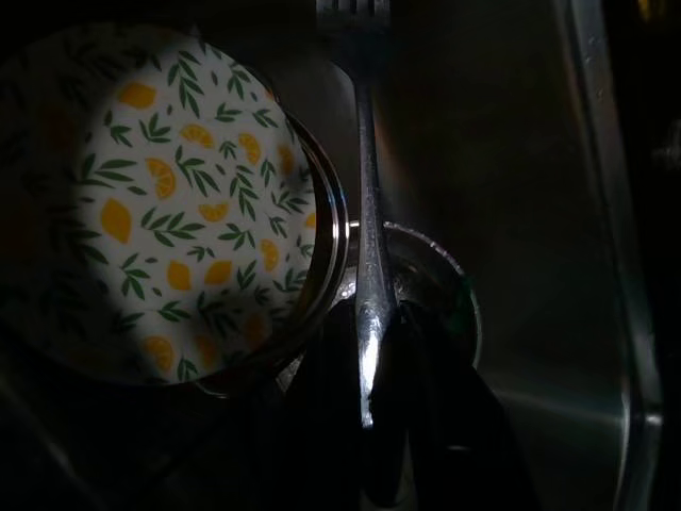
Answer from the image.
whether the metal fork at (367, 212) is farther from the viewer than the spot at (241, 311)
(Y/N)
Answer:
N
whether the spot at (592, 82) is farther from the viewer than the spot at (113, 95)
(Y/N)
Answer:
Y
whether the spot at (85, 109) is farther from the viewer than the spot at (216, 97)
(Y/N)
Answer:
N
